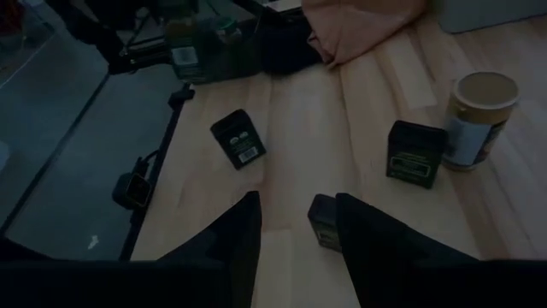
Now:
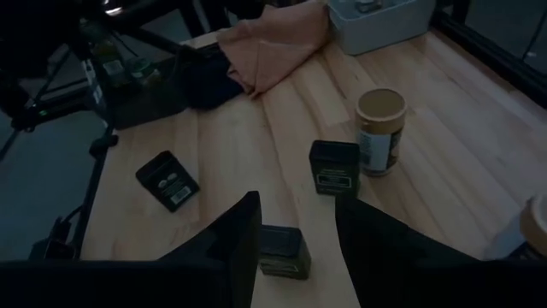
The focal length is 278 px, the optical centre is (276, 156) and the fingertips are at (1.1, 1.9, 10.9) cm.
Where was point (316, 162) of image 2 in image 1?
[394, 144]
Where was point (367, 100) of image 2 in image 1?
[470, 83]
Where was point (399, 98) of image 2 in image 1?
[512, 85]
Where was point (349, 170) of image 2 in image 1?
[431, 158]
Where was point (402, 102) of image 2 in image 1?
[515, 89]
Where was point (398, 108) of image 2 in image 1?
[510, 96]
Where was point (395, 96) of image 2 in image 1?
[507, 82]
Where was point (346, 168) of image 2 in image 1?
[428, 155]
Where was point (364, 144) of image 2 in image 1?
[454, 132]
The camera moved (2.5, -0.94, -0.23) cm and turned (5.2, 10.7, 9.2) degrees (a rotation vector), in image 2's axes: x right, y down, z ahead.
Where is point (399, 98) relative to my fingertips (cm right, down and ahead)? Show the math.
Match in image 1: (512, 85)
Lens distortion: small
Corrected for the turn = (512, 85) rotated by (-5.2, -10.7, -9.2) degrees = (421, 90)
Shift in x = 421 - 399 = 22 px
Pixels from centre = 421 - 276 = 145 px
Depth = (focal length * move right - pixels from centre * move ahead) / shift = (278 * 2.5 - 145 * (-0.23)) / 22 = (695 - (-33.35)) / 22 = 728.35 / 22 = 33.1 cm
Right of the camera: about 14.8 cm
Down from the camera: about -6.9 cm
Offset = (right, down, depth) - fingertips = (14.8, -6.9, 33.1) - (1.1, 1.9, 10.9) = (13.7, -8.8, 22.2) cm
Between the fingers? no
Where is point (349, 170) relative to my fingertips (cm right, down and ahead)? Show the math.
Match in image 1: (431, 158)
Lens distortion: small, but the shift is too small to rely on once the turn is undone
Depth: about 33.1 cm
Right of the camera = (x - centre x) * depth / focal length = (349 - 276) * 33.1 / 278 = 8.7 cm
Down from the camera = (y - centre y) * depth / focal length = (170 - 156) * 33.1 / 278 = 1.7 cm
Offset = (right, down, depth) - fingertips = (8.7, 1.7, 33.1) - (1.1, 1.9, 10.9) = (7.6, -0.2, 22.2) cm
Between the fingers? no
